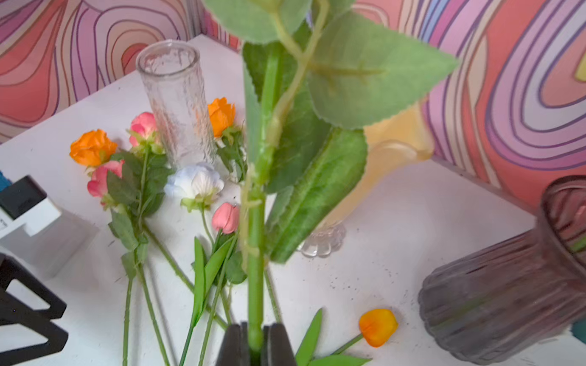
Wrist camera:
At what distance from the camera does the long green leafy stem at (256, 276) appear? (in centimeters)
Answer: 8.0
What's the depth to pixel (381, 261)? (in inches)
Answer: 16.9
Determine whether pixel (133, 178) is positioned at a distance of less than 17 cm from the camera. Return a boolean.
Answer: False
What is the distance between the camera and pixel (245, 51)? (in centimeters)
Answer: 7.3
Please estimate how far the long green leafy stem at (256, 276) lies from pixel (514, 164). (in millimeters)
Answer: 582
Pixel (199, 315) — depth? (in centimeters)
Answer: 34.4
